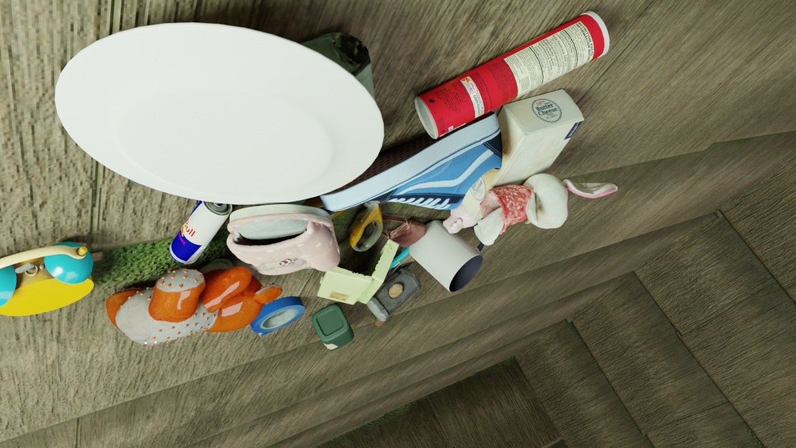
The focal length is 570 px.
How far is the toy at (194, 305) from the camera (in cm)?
67.2
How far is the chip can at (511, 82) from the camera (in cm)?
62.6
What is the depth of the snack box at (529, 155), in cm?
82.0
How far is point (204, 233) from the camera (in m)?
0.59
